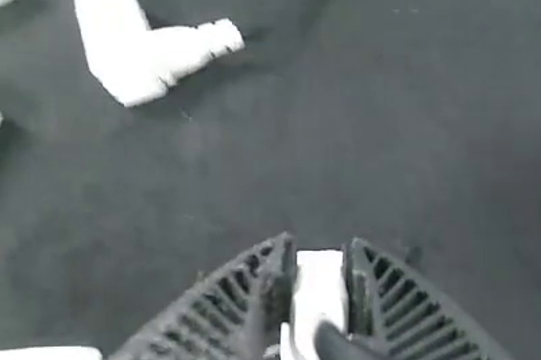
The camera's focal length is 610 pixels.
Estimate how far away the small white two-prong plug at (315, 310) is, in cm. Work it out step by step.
Actual size ≈ 1.1 cm
Edges: (290, 310), (347, 310)
Size in pixels = 347 - 290 = 57 px
Distance = focal length * actual size / size in pixels = 610 * 1.1 / 57 = 11.8 cm
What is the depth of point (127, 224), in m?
0.248
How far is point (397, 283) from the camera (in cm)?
11.2
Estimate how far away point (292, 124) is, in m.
0.259
